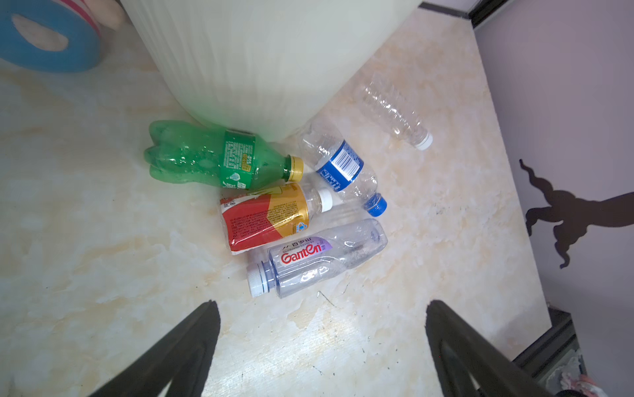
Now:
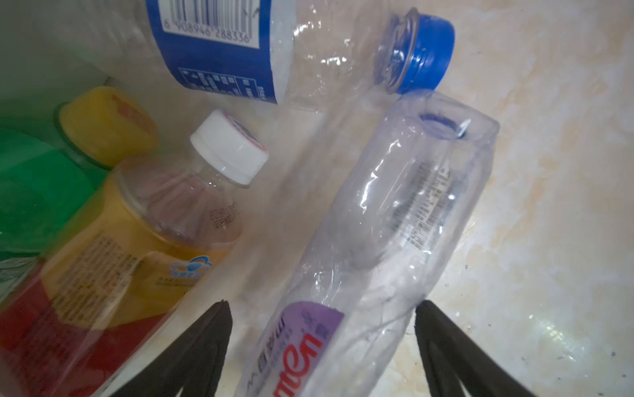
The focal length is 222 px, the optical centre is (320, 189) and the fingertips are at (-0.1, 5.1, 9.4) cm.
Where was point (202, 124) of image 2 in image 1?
[323, 189]
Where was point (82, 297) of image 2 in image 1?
[277, 214]
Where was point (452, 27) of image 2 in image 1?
[386, 203]
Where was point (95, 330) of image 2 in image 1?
[273, 226]
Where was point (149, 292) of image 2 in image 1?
[290, 226]
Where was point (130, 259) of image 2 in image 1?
[297, 213]
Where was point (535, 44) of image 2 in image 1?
[404, 222]
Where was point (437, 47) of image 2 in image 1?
[382, 206]
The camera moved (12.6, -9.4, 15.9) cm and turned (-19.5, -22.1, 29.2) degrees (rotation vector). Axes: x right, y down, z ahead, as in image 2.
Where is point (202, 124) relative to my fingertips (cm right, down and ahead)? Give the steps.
Same point in image 1: (323, 189)
Lens distortion: small
With the camera's turn undone = (323, 189) rotated by (19.5, 22.1, -29.2) degrees = (392, 84)
Disparity in x = 392 − 202 = 190 px
Pixels from centre = 392 − 320 = 72 px
Depth = (focal length × move right − pixels from centre × move ahead) / disparity = (222 × 12.6 − 72 × 15.9) / 190 = (2797.2 − 1144.8) / 190 = 1652.4 / 190 = 8.7 cm
Right of the camera ≈ -4.7 cm
Down from the camera ≈ -2.4 cm
From the fingertips = (right, down, depth) − fingertips = (-4.7, -2.4, 8.7) − (-0.1, 5.1, 9.4) = (-4.6, -7.5, -0.7) cm
Would closing now pinch that exact spot? no
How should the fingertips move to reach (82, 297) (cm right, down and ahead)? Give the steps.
Same point in image 1: (277, 214)
Lens distortion: small
With the camera's turn undone = (277, 214) rotated by (19.5, 22.1, -29.2) degrees = (359, 136)
Disparity in x = 359 − 82 = 277 px
Pixels from centre = 359 − 320 = 39 px
Depth = (focal length × move right − pixels from centre × move ahead) / disparity = (222 × 12.6 − 39 × 15.9) / 277 = (2797.2 − 620.1) / 277 = 2177.1 / 277 = 7.9 cm
Right of the camera ≈ -8.5 cm
Down from the camera ≈ 3.6 cm
From the fingertips = (right, down, depth) − fingertips = (-8.5, 3.6, 7.9) − (-0.1, 5.1, 9.4) = (-8.4, -1.5, -1.5) cm
Would closing now pinch that exact spot? no
